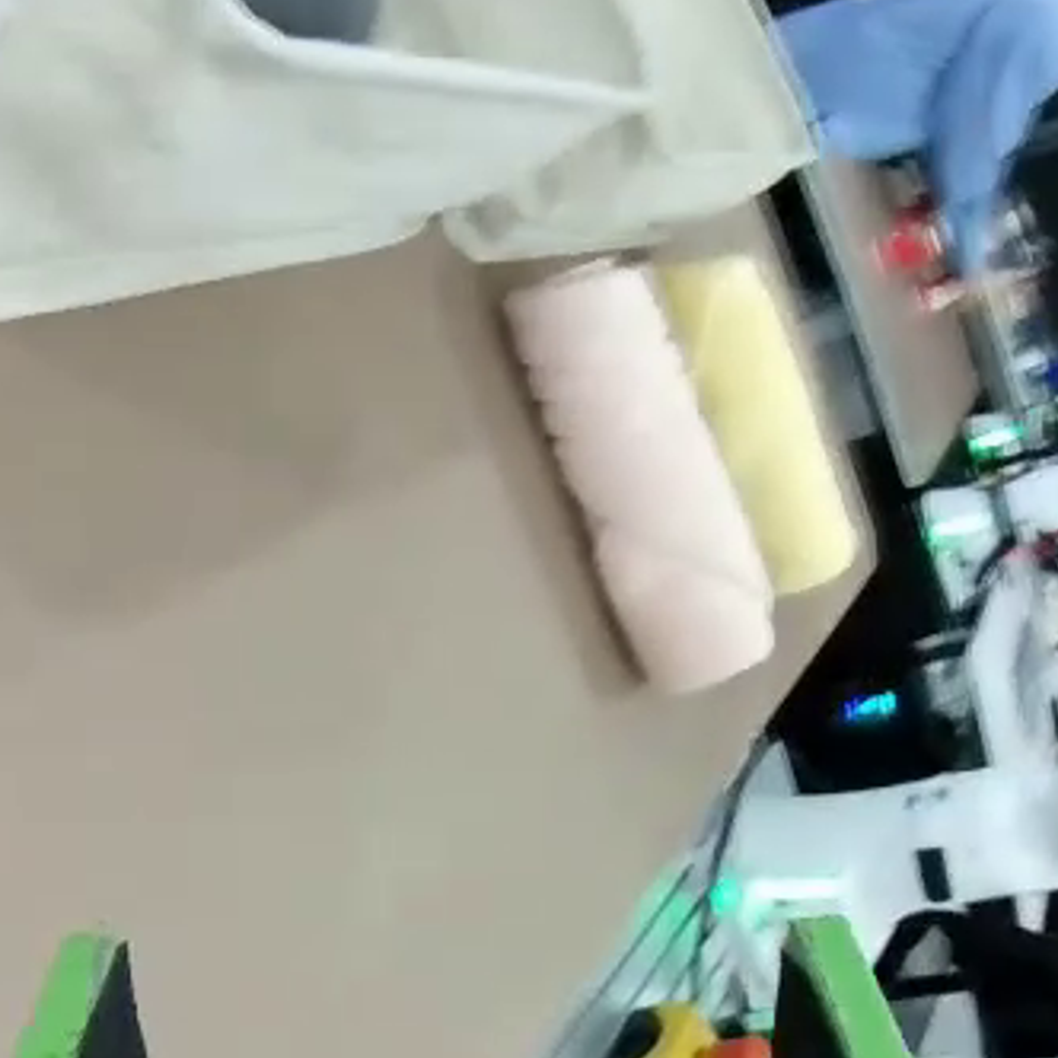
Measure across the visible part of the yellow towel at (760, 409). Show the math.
Physical size ~ 21.0 cm
Opposite edges: (707, 261), (823, 582)
Apparent size = sqrt((823 - 707)**2 + (582 - 261)**2) = 341 px
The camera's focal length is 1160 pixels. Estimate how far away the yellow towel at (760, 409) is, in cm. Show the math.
Distance from the camera = focal length * physical size / apparent size = 1160 * 21.0 / 341 = 71.4 cm
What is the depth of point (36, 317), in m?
0.330
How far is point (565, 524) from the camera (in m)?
0.564
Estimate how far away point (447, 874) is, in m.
0.432
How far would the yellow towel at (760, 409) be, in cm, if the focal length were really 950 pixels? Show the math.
Distance from the camera = focal length * physical size / apparent size = 950 * 21.0 / 341 = 58.5 cm
